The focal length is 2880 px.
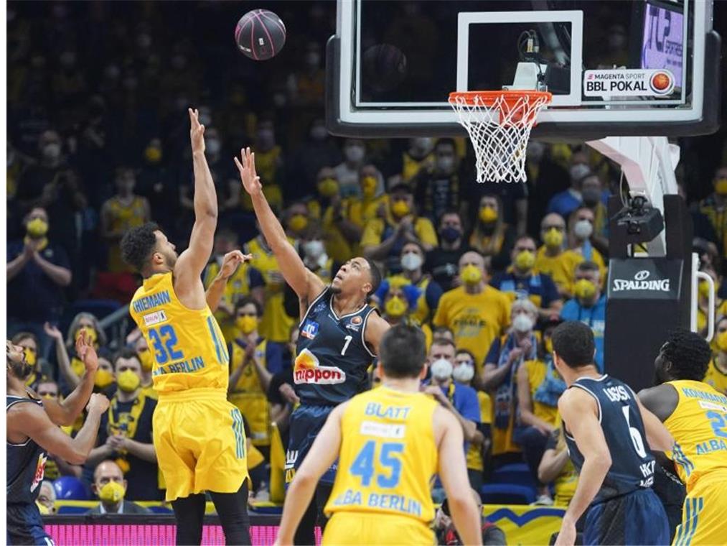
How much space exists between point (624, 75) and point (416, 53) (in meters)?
11.2

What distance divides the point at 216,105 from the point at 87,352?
15.4 metres

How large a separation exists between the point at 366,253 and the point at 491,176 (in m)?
7.73

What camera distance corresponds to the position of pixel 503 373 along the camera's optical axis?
76.2ft

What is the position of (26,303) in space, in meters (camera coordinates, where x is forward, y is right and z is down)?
(26.54, -3.10, 0.28)

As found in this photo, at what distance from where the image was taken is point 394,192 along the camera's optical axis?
2714cm

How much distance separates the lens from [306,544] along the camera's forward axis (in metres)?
16.5

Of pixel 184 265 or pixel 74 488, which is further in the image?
pixel 74 488

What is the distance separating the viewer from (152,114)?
3040 centimetres

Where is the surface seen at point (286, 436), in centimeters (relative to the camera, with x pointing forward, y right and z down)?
(2302, -61, 130)

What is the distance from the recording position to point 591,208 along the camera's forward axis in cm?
2606

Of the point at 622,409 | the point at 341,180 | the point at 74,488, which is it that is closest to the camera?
the point at 622,409

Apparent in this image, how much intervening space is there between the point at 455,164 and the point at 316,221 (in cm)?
149

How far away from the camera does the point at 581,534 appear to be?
65.6 ft

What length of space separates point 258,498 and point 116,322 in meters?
4.32

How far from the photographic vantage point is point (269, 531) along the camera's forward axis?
67.3ft

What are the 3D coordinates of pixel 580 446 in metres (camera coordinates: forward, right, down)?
(14.21, 1.07, 0.85)

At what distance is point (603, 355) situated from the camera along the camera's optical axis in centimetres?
1939

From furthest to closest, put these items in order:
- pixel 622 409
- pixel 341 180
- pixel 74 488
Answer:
pixel 341 180 → pixel 74 488 → pixel 622 409

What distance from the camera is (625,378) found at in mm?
19230

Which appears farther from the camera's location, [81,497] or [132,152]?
[132,152]

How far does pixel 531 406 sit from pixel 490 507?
83.2 inches

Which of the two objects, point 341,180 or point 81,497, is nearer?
point 81,497
